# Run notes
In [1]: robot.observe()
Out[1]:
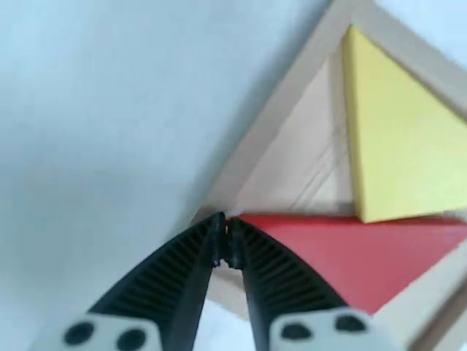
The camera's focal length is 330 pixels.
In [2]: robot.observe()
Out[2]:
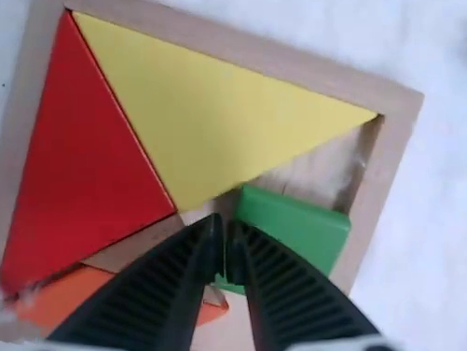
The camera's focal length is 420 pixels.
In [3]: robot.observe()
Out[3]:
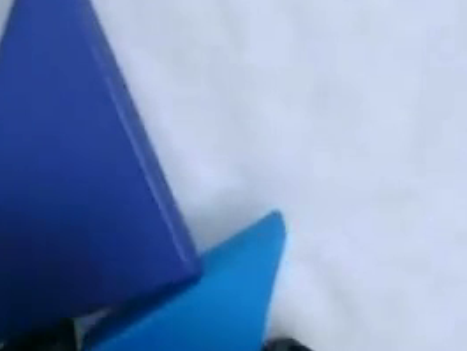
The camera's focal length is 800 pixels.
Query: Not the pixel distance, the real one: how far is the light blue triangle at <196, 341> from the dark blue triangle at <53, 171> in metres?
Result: 0.033
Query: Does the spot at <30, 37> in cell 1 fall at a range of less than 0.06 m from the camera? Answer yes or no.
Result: no
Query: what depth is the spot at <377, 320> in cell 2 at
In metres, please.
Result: 0.159
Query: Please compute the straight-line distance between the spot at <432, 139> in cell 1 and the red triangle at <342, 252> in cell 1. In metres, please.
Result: 0.062
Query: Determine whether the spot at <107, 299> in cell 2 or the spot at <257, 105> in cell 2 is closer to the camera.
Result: spot at <107, 299> in cell 2
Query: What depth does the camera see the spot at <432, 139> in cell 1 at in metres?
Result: 0.144
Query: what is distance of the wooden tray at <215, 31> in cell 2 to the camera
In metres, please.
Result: 0.129
